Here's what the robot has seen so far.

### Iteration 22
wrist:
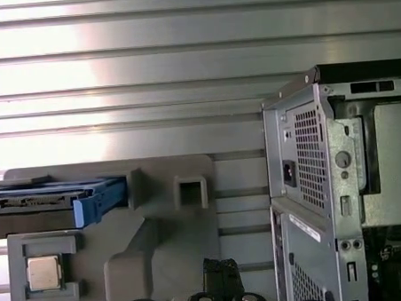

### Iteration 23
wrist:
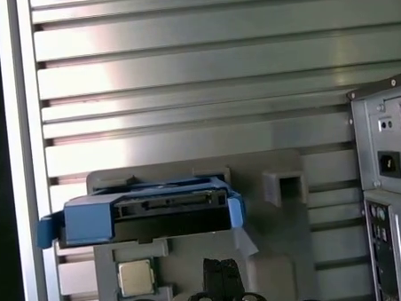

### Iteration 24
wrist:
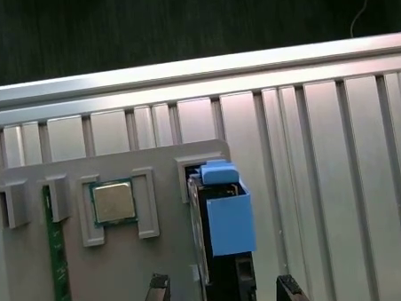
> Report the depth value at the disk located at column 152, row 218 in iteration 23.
It's about 20 centimetres away.
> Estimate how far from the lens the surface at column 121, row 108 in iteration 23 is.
It's roughly 36 centimetres from the lens.
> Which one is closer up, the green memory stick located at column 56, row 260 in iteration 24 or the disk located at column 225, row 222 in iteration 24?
The disk, I think.
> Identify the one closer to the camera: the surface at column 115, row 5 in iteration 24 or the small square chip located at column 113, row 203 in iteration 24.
The nearer one is the small square chip located at column 113, row 203 in iteration 24.
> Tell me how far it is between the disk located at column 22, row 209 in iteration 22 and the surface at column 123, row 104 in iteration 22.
Somewhere around 18 centimetres.
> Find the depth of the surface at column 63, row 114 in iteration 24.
31 centimetres from the camera.
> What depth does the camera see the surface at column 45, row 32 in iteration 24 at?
It's 112 centimetres away.
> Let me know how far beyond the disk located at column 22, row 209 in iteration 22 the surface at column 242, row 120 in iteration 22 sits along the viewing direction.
My estimate is 16 centimetres.
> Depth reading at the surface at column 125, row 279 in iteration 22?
Estimated at 23 centimetres.
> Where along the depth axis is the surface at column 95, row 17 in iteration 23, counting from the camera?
35 centimetres.
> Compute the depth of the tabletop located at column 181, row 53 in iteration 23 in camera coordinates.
The depth is 36 centimetres.
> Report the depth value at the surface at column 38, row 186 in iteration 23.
Depth: 35 centimetres.
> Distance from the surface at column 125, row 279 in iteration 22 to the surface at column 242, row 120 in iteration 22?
About 21 centimetres.
